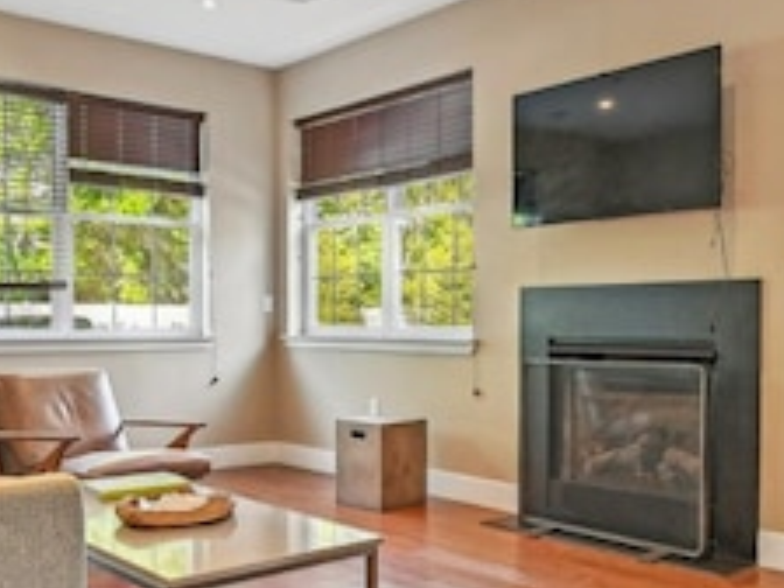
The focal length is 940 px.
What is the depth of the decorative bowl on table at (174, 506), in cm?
278.7
